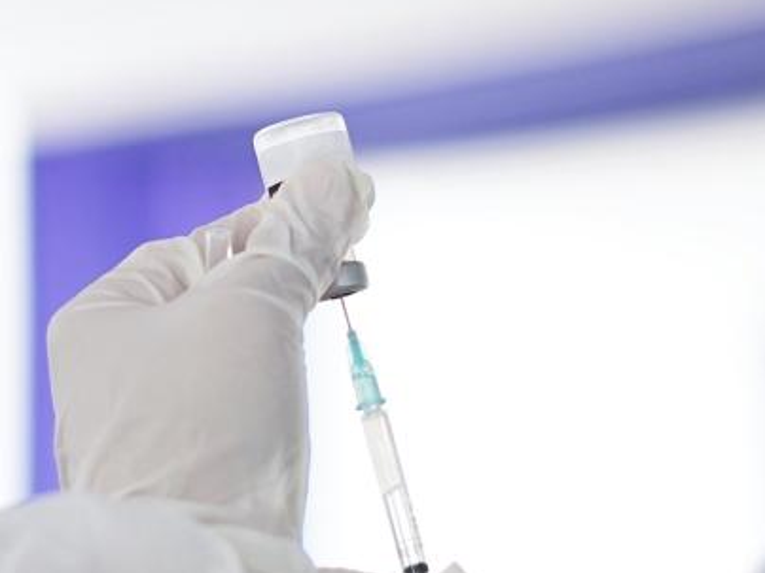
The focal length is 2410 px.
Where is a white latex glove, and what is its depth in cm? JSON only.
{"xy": [205, 358], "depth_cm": 71.3}
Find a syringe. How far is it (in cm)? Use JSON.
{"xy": [387, 466], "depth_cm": 77.8}
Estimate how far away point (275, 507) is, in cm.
71.2
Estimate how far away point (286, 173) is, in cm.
78.2
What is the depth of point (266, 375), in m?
0.718
